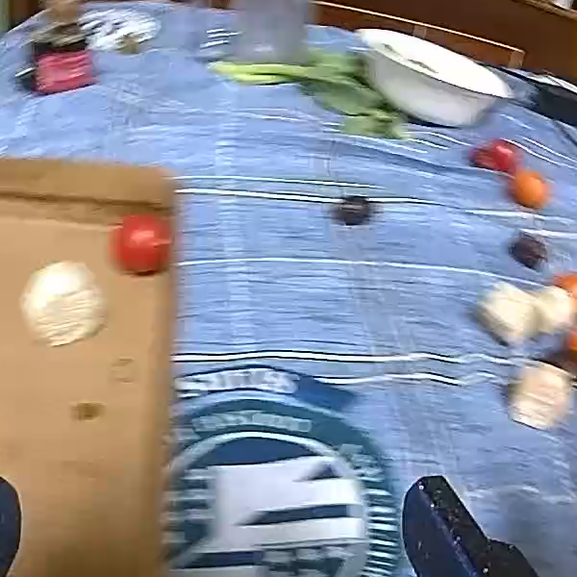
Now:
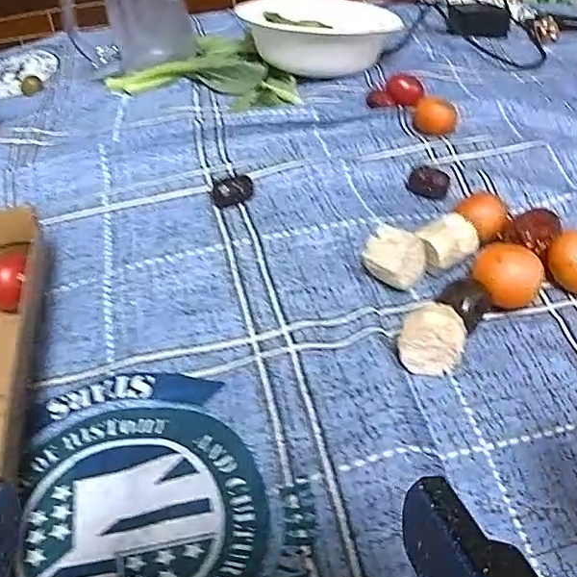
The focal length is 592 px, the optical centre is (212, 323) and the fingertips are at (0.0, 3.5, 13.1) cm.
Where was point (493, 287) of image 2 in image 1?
out of view
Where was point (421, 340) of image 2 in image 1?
[538, 395]
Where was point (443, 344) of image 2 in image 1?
[555, 403]
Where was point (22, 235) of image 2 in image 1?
[154, 196]
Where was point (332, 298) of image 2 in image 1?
[449, 337]
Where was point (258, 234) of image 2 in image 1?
[380, 259]
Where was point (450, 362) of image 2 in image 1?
[553, 418]
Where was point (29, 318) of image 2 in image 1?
[162, 286]
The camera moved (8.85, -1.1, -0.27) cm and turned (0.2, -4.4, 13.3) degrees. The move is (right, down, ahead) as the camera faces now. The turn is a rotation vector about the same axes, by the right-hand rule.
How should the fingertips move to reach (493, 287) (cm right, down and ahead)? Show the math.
In image 1: out of view, so can't triangulate
Depth by eye ≈ 25.8 cm
Right of the camera ≈ 13.3 cm
Down from the camera ≈ -1.7 cm
From the fingertips = (right, down, depth) − fingertips = (13.3, -1.7, 25.8) − (0.0, 3.5, 13.1) = (13.3, -5.2, 12.7) cm
Between the fingers? no
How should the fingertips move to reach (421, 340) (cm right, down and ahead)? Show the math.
In image 1: (538, 395)
Lens distortion: too large to triangulate
Depth by eye ≈ 24.3 cm
Right of the camera ≈ 9.0 cm
Down from the camera ≈ 0.7 cm
From the fingertips = (right, down, depth) − fingertips = (9.0, 0.7, 24.3) − (0.0, 3.5, 13.1) = (9.0, -2.8, 11.2) cm
Between the fingers? no
